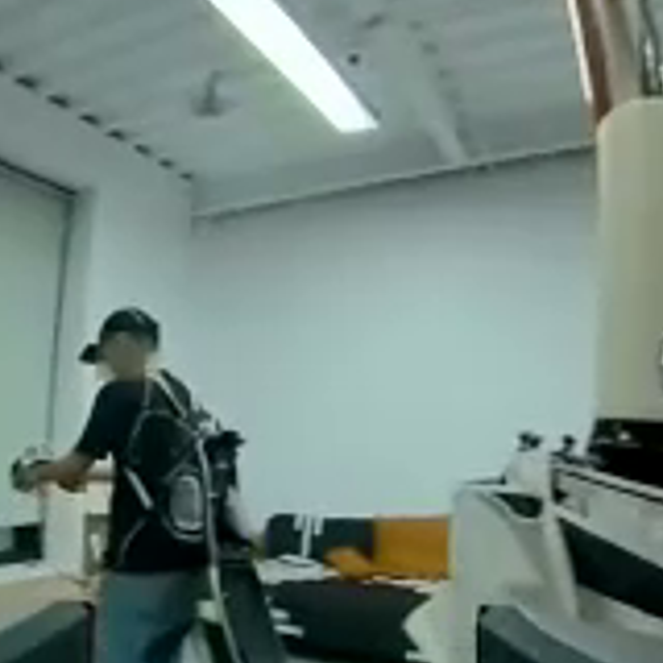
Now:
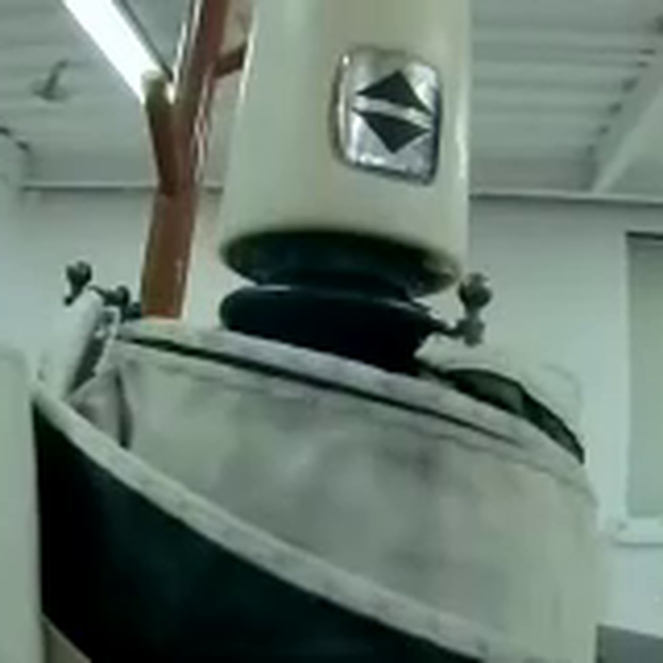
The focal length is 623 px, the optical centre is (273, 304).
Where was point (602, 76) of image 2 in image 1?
out of view
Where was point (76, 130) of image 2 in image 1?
[241, 147]
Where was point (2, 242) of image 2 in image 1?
[182, 275]
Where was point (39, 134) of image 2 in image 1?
[203, 160]
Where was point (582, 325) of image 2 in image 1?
out of view
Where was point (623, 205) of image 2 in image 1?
out of view
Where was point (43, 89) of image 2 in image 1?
[201, 106]
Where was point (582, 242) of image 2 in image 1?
out of view
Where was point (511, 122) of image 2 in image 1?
out of view
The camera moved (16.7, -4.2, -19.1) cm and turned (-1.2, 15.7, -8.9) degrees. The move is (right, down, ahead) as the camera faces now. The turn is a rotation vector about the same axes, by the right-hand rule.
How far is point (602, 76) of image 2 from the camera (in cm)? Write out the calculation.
Match in image 1: out of view, so can't triangulate
Estimated depth: about 261.8 cm
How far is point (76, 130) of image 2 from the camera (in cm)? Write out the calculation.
Match in image 1: (241, 147)
Lens distortion: too large to triangulate
Estimated depth: about 380.3 cm
